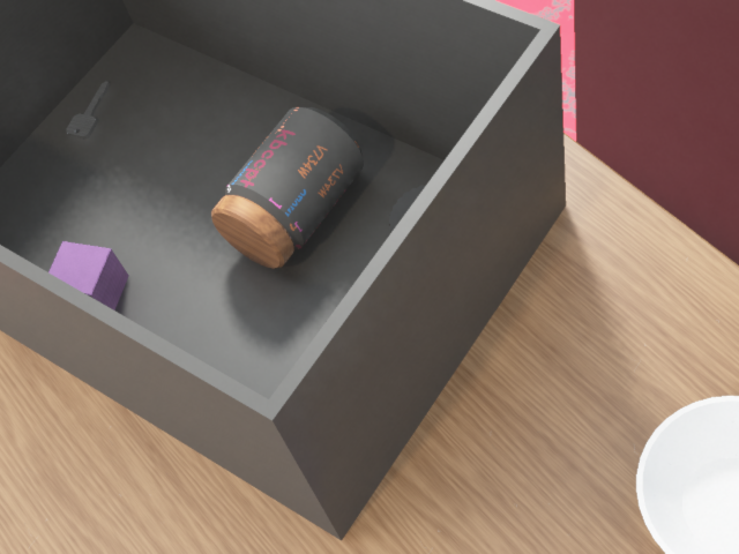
Prompt: Tell me the distance from the viewpoint to the cube located at (91, 271). (Unit: centimetres)
Response: 74.1

Prompt: Tell me the distance from the viewpoint to the point at (122, 217). (Unit: centimetres)
Response: 80.3

Prompt: Tell me the distance from the viewpoint to the jar located at (288, 186). (Unit: centimetres)
Response: 72.2

Prompt: Tell me the distance from the viewpoint to the point at (139, 130). (Unit: centimetres)
Response: 84.1

